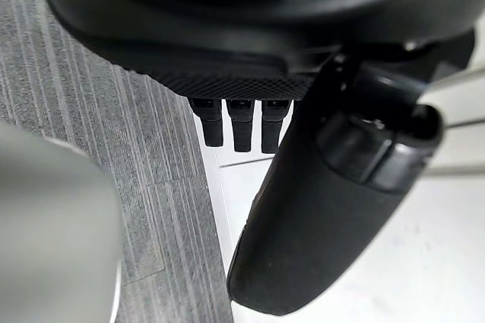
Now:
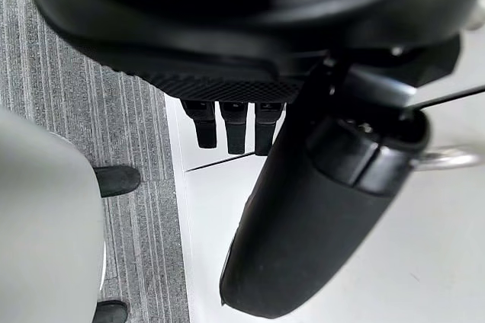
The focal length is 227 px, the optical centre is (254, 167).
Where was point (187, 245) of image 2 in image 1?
[225, 234]
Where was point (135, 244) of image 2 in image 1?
[177, 238]
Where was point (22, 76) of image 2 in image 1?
[54, 85]
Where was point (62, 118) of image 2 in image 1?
[99, 124]
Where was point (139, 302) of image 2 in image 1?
[185, 290]
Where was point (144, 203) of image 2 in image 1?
[181, 198]
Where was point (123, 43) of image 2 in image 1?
on the gripper
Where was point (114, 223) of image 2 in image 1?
[157, 220]
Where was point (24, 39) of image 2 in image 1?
[50, 47]
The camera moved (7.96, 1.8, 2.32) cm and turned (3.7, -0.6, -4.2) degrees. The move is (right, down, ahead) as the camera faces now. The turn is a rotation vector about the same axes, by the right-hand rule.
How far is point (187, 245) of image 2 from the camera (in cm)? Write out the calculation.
In image 1: (225, 234)
Lens distortion: small
Without the rotation = (225, 234) rotated by (-3.7, 0.6, 4.2) degrees = (221, 248)
Shift in x = 221 - 187 = 34 px
Pixels from centre = 221 - 254 = -33 px
Depth = (focal length * move right - pixels from centre * move ahead) / shift = (227 * 7.96 - (-33) * 2.32) / 34 = (1806.92 - (-76.56)) / 34 = 1883.48 / 34 = 55.4 cm
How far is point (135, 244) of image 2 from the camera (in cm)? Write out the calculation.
In image 1: (177, 238)
Lens distortion: small
Without the rotation = (177, 238) rotated by (-3.7, 0.6, 4.2) degrees = (172, 248)
Shift in x = 172 - 135 = 37 px
Pixels from centre = 172 - 254 = -82 px
Depth = (focal length * move right - pixels from centre * move ahead) / shift = (227 * 7.96 - (-82) * 2.32) / 37 = (1806.92 - (-190.24)) / 37 = 1997.16 / 37 = 54.0 cm
